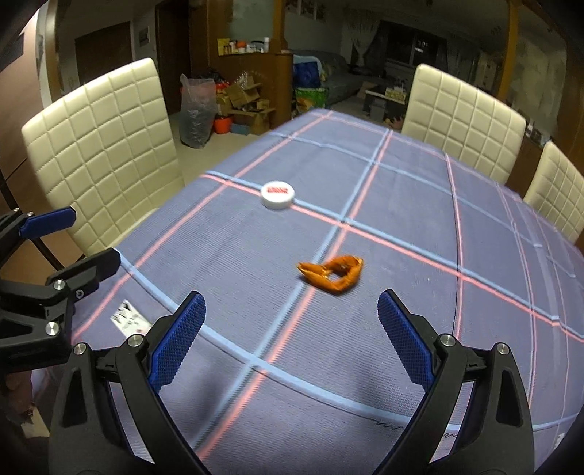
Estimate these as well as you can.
Input: hey, in this photo is the small white packet on the left or right side of the white bottle cap located at <276, 193>?
Output: left
Input: Seen from the camera, does the small white packet have to move closer or farther to get over to the white bottle cap located at <276, 193>?
Output: farther
Input: Is the white bottle cap located at <276, 193> more than 3 inches wide? (Y/N)
Output: N.
Input: If someone slid the small white packet over to the white bottle cap located at <276, 193>, would it travel up or down in the frame?
Output: up
